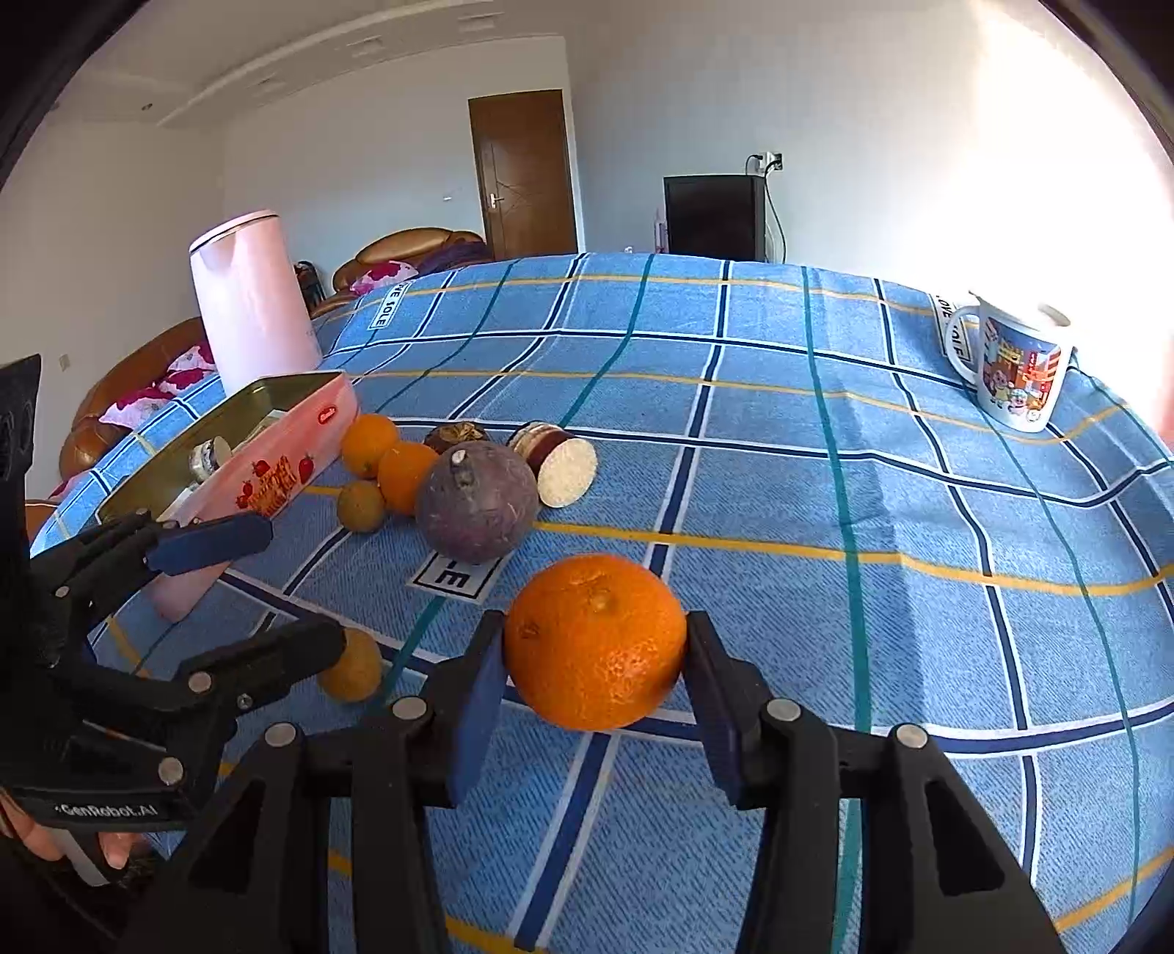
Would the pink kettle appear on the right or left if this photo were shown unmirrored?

Left.

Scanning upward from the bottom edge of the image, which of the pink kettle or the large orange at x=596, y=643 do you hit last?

The pink kettle.

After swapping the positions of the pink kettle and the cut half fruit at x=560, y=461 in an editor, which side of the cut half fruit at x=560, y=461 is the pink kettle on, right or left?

Right.

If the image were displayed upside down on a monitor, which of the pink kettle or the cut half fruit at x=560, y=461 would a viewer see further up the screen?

The cut half fruit.

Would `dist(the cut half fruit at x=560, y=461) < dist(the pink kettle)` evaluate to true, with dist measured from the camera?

Yes.

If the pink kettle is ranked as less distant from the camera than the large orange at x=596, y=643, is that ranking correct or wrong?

Wrong.

